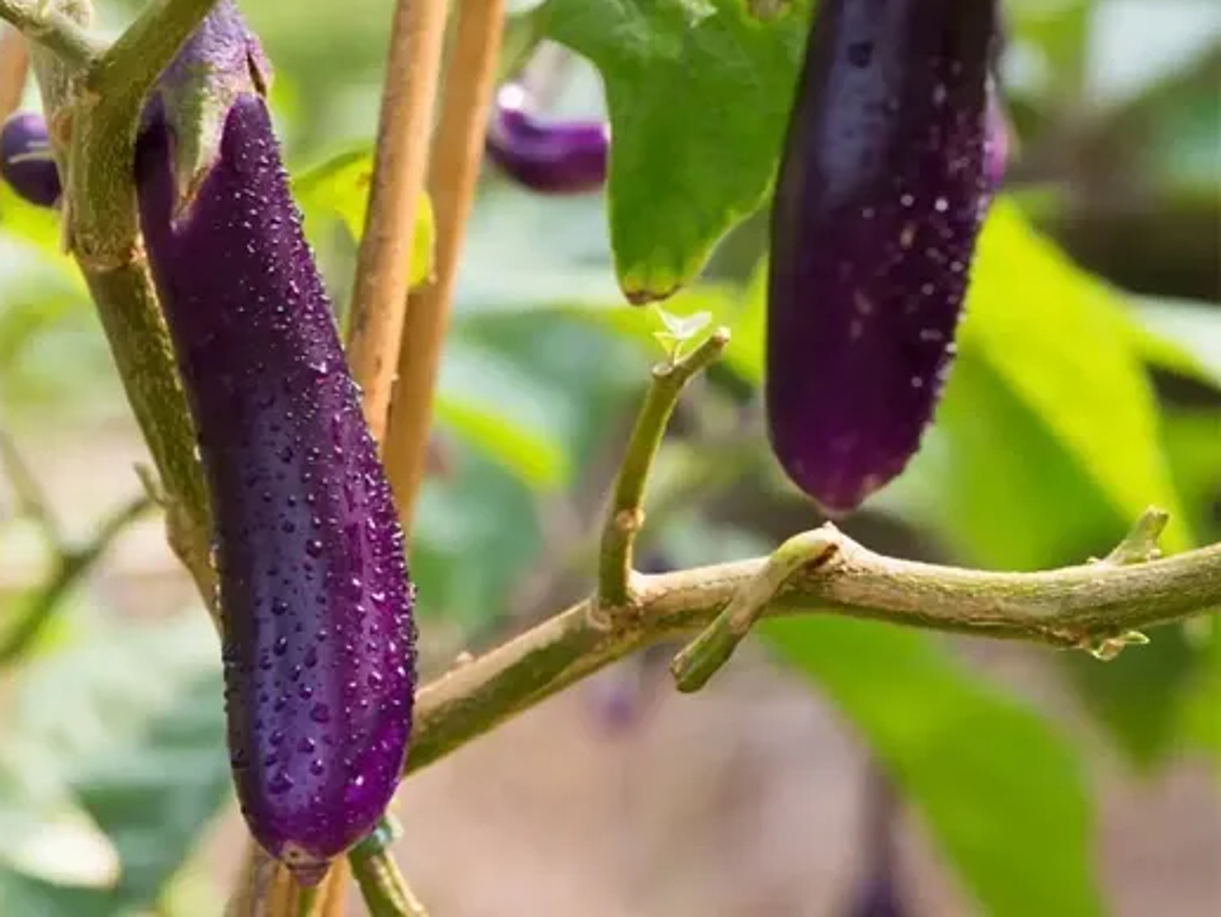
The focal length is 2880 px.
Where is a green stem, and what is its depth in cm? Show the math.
Position in the image: (642, 470)
Opposite edges: (602, 609), (717, 328)
Apparent span = √((717 − 602)² + (609 − 328)²) = 304 px
Real span ≈ 5.7 cm
Distance = focal length × real span / apparent span = 2880 × 5.7 / 304 = 54.0 cm
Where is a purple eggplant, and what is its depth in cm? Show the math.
Position in the image: (276, 467)
Opposite edges: (199, 29), (347, 842)
Apparent span = √((347 − 199)² + (842 − 29)²) = 826 px
Real span ≈ 13.9 cm
Distance = focal length × real span / apparent span = 2880 × 13.9 / 826 = 48.5 cm
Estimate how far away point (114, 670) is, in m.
1.07
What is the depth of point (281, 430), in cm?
48.6
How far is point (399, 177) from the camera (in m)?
0.57
